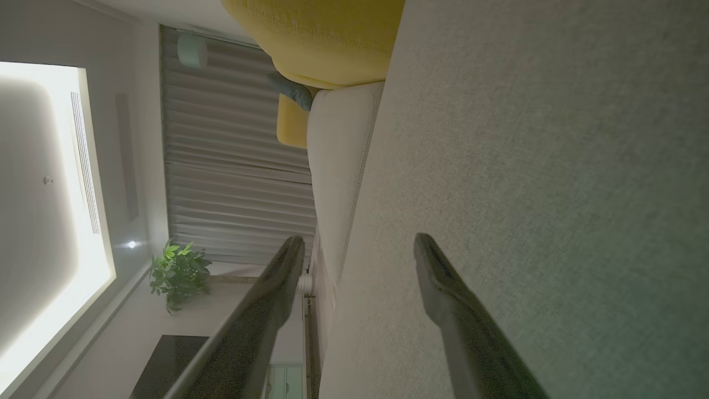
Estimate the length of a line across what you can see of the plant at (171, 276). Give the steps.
Actual span ≈ 70.0 cm
Edge pixels: (152, 288), (204, 257)
Span in the image = √((204 - 152)² + (288 - 257)²) = 61 px
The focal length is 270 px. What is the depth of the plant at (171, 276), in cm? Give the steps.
Distance from the camera = focal length · actual span / span in the image = 270 · 70.0 / 61 = 309.8 cm
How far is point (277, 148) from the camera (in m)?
3.699
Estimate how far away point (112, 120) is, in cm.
283.6
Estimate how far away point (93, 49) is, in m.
2.394
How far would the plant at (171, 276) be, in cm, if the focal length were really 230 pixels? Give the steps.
Distance from the camera = focal length · actual span / span in the image = 230 · 70.0 / 61 = 263.9 cm
